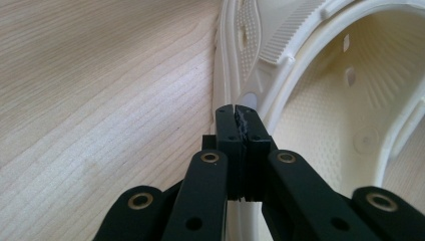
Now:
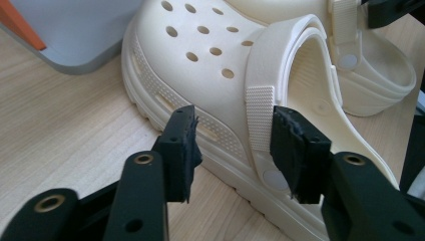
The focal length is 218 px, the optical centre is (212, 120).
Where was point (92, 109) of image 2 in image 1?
[144, 33]
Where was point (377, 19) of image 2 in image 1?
out of view
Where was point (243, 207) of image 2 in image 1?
hidden
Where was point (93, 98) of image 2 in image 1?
[146, 22]
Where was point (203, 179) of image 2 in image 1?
hidden
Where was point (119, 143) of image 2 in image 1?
[170, 71]
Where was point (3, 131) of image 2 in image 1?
[59, 41]
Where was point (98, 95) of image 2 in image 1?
[151, 20]
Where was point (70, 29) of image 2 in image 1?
out of view
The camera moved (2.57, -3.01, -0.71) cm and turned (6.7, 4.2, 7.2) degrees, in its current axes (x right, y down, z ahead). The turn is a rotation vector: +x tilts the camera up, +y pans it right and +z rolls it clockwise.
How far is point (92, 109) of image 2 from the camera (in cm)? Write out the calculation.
In image 1: (144, 33)
Lens distortion: small
Without the rotation = (144, 33) rotated by (-6.7, -4.2, -7.2) degrees = (120, 69)
Parallax in y = 69 - 109 = -40 px
Pixels from centre = 69 - 120 = -51 px
Depth = (focal length · move down - pixels from centre · move ahead) / parallax = (218 · (-3.01) - (-51) · (-0.71)) / (-40) = (-656.18 - 36.21) / (-40) = -692.39 / (-40) = 17.3 cm
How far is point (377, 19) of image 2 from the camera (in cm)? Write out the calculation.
In image 1: out of view, so can't triangulate
Depth ≈ 16.5 cm
